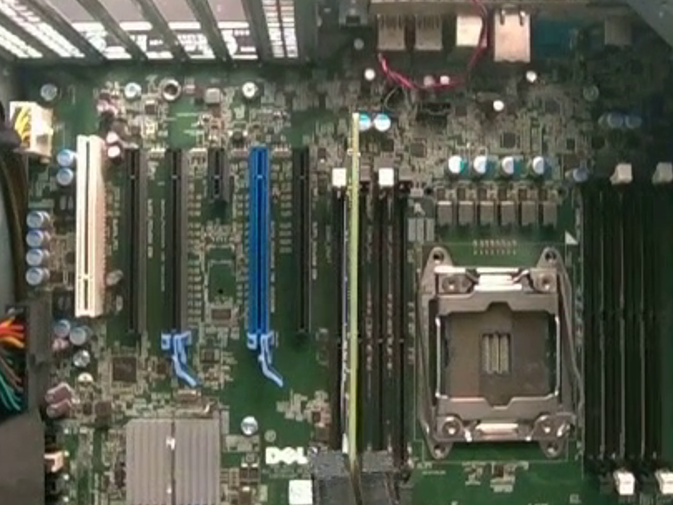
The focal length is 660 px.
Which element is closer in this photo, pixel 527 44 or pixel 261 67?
pixel 527 44

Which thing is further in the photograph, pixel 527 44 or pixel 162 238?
pixel 162 238

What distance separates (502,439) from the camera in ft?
1.06

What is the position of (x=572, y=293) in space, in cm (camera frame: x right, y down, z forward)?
(11.7, 2.0, 32.9)

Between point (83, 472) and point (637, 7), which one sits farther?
point (83, 472)

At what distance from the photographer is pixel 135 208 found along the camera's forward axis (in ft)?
1.02

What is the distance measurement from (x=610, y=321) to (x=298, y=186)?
168 mm

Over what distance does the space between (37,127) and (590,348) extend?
0.29m

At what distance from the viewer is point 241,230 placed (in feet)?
1.06

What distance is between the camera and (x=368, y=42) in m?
0.32

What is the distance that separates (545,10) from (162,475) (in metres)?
0.28

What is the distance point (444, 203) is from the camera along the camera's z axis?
32.0cm

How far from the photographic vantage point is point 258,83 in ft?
1.06

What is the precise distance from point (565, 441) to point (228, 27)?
0.25 m

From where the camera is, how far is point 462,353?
32.4cm

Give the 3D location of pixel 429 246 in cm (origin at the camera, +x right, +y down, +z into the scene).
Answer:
(4.6, -0.3, 32.6)

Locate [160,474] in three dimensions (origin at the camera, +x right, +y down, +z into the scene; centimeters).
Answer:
(-8.4, 10.6, 31.3)

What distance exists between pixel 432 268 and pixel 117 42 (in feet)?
0.60

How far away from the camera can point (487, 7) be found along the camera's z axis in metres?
0.30

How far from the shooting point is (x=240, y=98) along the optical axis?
0.32 m

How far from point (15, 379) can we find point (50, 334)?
2.8 centimetres
